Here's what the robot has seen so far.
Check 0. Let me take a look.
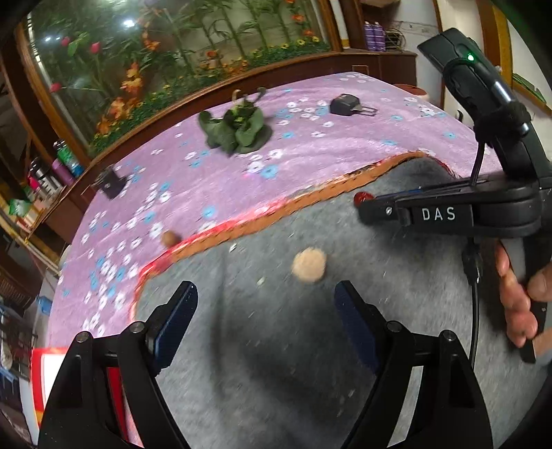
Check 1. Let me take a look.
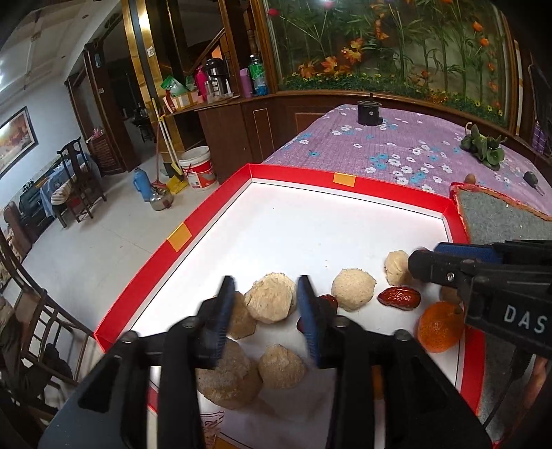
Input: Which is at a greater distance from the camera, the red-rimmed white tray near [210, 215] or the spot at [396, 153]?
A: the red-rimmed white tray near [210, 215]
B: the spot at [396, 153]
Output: B
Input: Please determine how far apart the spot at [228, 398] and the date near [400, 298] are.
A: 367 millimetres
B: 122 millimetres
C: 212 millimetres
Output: B
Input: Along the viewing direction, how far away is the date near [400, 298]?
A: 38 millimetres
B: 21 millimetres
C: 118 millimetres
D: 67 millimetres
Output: C
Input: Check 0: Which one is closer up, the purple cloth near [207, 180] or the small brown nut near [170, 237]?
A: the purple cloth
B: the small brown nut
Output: B
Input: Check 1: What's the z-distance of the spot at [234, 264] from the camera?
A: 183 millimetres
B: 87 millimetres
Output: A
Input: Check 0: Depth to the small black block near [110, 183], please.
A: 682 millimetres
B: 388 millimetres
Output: B
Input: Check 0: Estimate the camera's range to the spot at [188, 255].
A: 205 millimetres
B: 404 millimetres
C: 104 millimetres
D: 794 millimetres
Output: A
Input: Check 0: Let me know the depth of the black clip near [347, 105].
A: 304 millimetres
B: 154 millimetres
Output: A
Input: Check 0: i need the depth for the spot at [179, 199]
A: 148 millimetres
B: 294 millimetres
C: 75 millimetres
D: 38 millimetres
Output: B
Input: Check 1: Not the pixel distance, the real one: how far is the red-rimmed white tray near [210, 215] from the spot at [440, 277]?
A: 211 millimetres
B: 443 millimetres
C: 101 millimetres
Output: A
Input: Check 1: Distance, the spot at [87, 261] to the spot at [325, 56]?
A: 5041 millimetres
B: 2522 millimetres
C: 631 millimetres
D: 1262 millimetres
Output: B
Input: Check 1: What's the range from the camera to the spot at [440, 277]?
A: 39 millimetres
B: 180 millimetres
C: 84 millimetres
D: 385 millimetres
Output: C
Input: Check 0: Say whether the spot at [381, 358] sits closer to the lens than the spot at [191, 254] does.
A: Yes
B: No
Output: A
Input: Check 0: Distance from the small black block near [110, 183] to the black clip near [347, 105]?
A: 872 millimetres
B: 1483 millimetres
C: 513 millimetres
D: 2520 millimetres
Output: C
